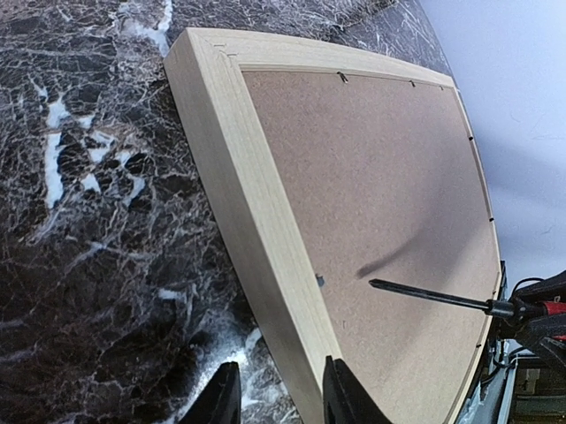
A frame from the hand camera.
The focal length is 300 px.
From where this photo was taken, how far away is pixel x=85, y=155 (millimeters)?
90
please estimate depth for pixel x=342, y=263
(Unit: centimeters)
13.8
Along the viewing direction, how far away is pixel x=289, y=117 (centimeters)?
13.0
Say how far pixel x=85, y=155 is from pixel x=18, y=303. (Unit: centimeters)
5.5
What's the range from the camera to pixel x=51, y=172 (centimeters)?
8.2
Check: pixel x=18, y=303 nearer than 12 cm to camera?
yes
